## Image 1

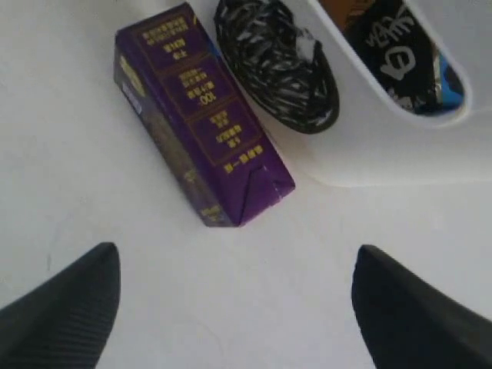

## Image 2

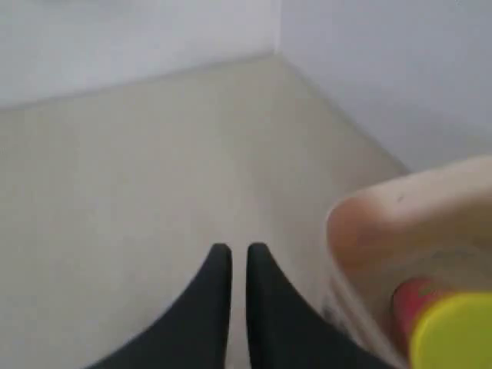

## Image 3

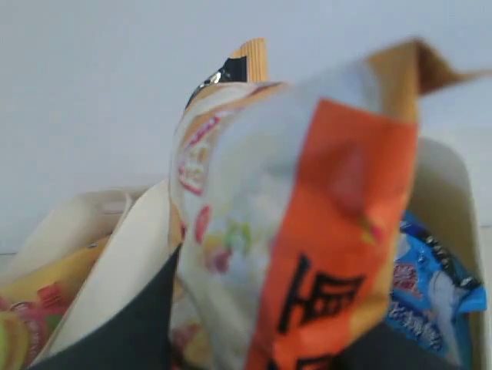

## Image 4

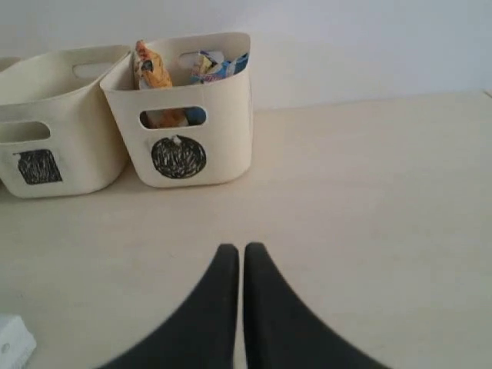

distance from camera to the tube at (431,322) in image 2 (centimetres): 18.8
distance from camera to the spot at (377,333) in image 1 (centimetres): 9.2
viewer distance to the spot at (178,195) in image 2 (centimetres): 51.8
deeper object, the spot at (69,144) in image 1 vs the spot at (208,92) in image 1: spot at (69,144) in image 1
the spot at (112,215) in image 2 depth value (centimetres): 49.4
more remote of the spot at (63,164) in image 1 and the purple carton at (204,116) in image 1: spot at (63,164) in image 1
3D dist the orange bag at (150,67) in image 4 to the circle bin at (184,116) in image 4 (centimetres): 7.2
